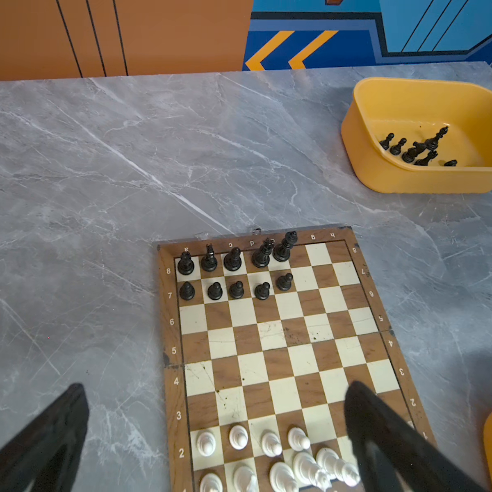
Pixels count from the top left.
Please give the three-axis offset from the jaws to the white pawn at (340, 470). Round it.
0.09 m to the right, 0.15 m down and 0.05 m forward
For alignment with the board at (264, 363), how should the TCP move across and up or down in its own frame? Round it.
0.05 m to the right and 0.13 m down
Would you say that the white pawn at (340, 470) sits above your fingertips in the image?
no
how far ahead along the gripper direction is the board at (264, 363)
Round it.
approx. 0.13 m
